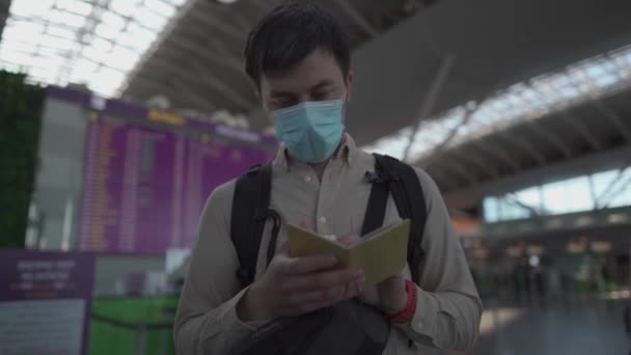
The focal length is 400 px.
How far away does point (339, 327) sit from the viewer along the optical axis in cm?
96

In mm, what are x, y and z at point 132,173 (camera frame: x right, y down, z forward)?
(-2680, -53, 5891)

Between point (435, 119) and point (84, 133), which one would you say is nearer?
point (84, 133)

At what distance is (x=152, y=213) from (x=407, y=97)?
27.0ft

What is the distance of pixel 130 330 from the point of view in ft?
12.4

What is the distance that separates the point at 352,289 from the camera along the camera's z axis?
86 centimetres

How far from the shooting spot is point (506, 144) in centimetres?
3256

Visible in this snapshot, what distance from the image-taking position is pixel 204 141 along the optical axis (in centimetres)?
684

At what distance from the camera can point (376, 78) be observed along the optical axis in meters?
12.0

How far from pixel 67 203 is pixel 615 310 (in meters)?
9.92

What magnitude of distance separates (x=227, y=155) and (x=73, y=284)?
4.24 metres

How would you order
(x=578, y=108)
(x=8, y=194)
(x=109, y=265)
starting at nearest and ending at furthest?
(x=8, y=194) → (x=109, y=265) → (x=578, y=108)

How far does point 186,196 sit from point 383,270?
5891 mm

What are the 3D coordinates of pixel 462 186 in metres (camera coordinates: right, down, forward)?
(14.35, 0.86, 39.34)

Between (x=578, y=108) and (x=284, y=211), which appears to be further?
(x=578, y=108)

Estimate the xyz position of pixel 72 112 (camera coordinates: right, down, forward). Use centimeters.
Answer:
(-331, -88, 547)

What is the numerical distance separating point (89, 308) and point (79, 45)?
1822 cm

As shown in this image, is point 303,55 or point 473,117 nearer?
point 303,55

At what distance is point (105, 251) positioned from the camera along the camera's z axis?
523 cm

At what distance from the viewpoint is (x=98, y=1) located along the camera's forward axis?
14555 millimetres

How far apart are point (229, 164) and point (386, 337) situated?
6366 mm

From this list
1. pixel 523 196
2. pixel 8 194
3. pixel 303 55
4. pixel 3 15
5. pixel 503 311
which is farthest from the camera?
pixel 523 196

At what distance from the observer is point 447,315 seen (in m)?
1.11
